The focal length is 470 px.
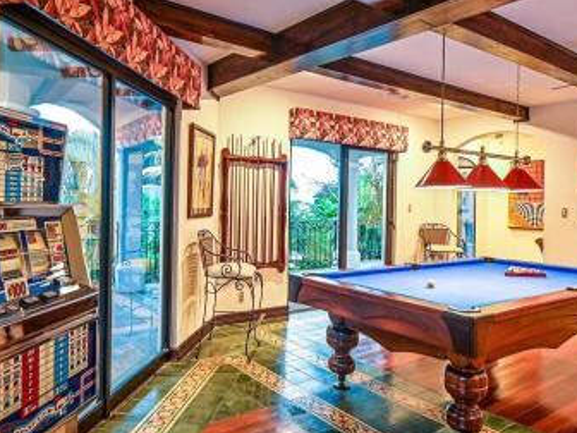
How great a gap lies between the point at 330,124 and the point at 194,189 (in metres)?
2.28

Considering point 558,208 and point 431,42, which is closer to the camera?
point 431,42

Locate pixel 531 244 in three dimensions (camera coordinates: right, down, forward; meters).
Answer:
(4.03, 0.46, 8.14)

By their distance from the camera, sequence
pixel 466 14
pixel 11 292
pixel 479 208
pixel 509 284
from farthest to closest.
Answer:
pixel 479 208
pixel 509 284
pixel 466 14
pixel 11 292

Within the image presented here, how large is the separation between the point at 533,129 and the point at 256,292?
4.30 metres

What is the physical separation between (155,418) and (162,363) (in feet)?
3.20

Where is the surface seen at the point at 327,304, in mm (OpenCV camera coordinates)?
(250, 588, 3201)

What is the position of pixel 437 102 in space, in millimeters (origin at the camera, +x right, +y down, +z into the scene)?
(1693, -1318, 5502)

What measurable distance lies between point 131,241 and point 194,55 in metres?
1.74

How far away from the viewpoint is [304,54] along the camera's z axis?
3.37 m

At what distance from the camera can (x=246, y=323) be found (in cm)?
522

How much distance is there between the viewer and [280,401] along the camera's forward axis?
3.23 metres

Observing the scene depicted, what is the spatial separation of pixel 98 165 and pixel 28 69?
724mm

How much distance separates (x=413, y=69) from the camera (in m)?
4.67

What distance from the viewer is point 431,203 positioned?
7.35 meters

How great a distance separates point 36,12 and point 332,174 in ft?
15.2

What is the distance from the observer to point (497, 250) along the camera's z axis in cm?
859

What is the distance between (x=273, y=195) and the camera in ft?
17.9

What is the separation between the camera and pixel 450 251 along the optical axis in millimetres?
6951

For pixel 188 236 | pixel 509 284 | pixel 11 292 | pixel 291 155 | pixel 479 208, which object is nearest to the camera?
pixel 11 292

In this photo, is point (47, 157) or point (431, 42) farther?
point (431, 42)

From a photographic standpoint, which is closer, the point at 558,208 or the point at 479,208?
the point at 558,208

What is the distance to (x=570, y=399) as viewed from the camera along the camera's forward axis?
11.4ft
